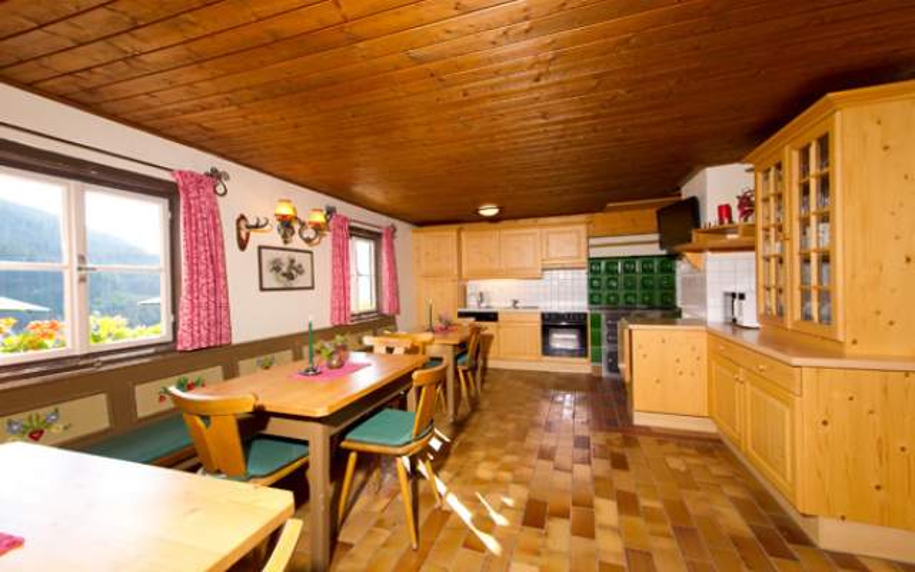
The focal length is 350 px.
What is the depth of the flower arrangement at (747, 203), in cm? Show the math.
Edge pixels: (746, 189), (746, 222)
Real size: about 27.3 cm
Size in the image = 222 - 189 = 33 px
Distance from the camera = focal length * real size / size in the image = 350 * 27.3 / 33 = 289.5 cm
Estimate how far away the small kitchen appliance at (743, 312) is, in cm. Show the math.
Edge pixels: (742, 291), (742, 327)
Real size: about 28.8 cm
Size in the image = 327 - 291 = 36 px
Distance from the camera = focal length * real size / size in the image = 350 * 28.8 / 36 = 280.0 cm
